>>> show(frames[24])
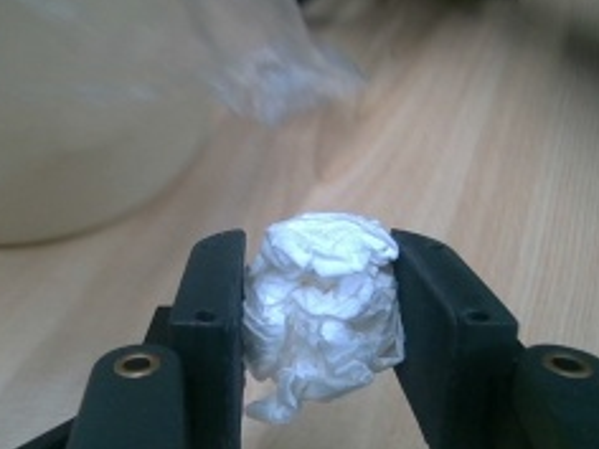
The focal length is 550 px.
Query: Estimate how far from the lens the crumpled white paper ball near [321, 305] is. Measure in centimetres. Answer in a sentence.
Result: It's roughly 9.1 cm from the lens.
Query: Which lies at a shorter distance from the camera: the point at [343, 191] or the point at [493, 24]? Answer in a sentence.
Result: The point at [343, 191] is nearer.
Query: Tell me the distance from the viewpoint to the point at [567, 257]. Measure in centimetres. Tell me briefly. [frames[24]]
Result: Estimated at 19.9 cm.
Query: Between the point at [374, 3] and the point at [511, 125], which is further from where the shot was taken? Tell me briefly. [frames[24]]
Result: The point at [374, 3], by depth.
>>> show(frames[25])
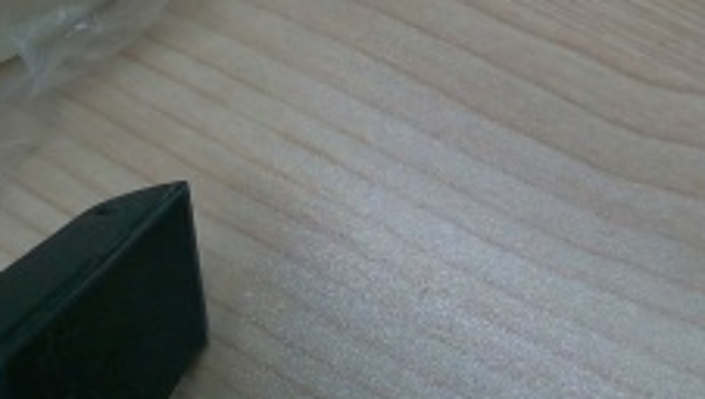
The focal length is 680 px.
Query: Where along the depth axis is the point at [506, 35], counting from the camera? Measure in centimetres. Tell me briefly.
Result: 13.5 cm or so.
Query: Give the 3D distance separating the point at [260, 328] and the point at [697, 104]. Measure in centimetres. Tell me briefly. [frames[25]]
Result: Roughly 9.1 cm in a straight line.
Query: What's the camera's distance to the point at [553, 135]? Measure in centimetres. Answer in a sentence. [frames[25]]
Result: It's 12.4 cm away.
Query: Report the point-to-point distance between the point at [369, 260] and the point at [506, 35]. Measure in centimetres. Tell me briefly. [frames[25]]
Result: Looks like 5.4 cm.
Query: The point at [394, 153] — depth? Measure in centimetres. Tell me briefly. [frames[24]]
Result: Estimated at 21.5 cm.
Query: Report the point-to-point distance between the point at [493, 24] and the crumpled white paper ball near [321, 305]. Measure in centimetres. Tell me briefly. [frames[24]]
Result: Roughly 24.8 cm in a straight line.
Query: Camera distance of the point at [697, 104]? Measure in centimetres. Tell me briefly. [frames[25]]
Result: Around 12.2 cm.
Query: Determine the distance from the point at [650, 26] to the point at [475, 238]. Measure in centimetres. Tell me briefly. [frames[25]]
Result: Just about 5.9 cm.
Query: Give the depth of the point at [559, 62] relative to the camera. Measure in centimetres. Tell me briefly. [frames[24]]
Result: 28.0 cm or so.
